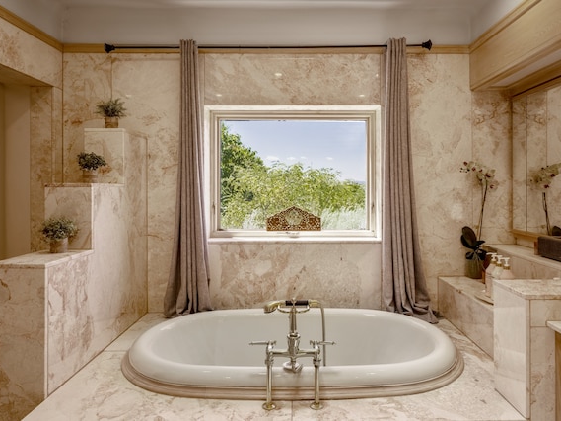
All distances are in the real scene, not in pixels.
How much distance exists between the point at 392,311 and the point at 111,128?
2.27 meters

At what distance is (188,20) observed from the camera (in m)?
2.80

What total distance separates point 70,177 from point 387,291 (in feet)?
8.04

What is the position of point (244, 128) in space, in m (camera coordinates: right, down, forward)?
(-0.29, -0.65, 3.02)

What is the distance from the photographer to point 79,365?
2008mm

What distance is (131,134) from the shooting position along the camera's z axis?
2.62 metres

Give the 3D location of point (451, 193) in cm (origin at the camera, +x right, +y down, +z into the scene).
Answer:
(128, -13, 278)

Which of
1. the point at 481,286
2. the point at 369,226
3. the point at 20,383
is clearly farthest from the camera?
the point at 369,226

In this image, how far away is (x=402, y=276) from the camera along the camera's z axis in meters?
2.62

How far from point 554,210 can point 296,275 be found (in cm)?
171

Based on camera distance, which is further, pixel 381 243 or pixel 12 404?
pixel 381 243

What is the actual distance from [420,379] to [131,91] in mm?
2648

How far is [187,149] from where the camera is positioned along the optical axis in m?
2.70

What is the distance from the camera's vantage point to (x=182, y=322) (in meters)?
2.33

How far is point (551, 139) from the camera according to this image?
228cm

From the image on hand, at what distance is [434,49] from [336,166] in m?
1.11

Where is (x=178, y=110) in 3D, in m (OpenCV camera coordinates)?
(-0.75, -0.74, 2.81)

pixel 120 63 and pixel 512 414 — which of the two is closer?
pixel 512 414

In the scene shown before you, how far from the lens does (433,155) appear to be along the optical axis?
109 inches

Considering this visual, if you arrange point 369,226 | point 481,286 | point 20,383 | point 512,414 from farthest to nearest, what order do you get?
1. point 369,226
2. point 481,286
3. point 20,383
4. point 512,414

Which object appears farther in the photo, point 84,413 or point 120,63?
point 120,63

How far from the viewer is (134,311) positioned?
267 centimetres

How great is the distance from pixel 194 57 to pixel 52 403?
7.30 ft
